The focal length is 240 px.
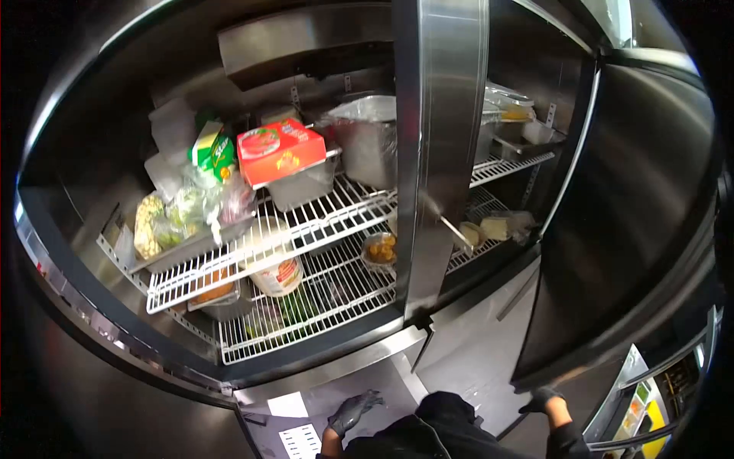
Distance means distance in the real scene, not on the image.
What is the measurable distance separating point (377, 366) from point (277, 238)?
97.1cm

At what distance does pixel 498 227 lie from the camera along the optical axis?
705 millimetres

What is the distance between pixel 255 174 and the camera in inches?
11.69

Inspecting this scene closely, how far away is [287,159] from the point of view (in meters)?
0.307

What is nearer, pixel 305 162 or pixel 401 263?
pixel 305 162

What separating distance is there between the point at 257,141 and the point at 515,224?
79.1 centimetres

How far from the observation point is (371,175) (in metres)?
0.423

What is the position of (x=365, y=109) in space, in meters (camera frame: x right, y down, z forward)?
(-0.017, -0.263, 0.461)

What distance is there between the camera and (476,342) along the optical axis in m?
1.239

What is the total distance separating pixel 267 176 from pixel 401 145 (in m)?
0.189

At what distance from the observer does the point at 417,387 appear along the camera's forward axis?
4.143 feet

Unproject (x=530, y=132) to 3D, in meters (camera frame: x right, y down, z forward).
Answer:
(0.468, -0.293, 0.541)

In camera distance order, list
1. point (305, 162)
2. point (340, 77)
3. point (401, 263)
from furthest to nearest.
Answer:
point (340, 77) > point (401, 263) > point (305, 162)

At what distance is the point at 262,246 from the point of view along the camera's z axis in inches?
14.66

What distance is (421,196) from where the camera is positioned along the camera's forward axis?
313mm

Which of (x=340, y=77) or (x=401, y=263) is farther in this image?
(x=340, y=77)

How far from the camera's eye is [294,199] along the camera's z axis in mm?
419

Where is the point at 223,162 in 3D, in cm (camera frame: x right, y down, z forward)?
(-31.5, -14.4, 40.6)

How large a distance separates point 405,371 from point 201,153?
1522 mm

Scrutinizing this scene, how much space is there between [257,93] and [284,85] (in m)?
0.098

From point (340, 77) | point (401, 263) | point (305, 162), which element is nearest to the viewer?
point (305, 162)

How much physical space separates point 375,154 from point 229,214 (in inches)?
9.92
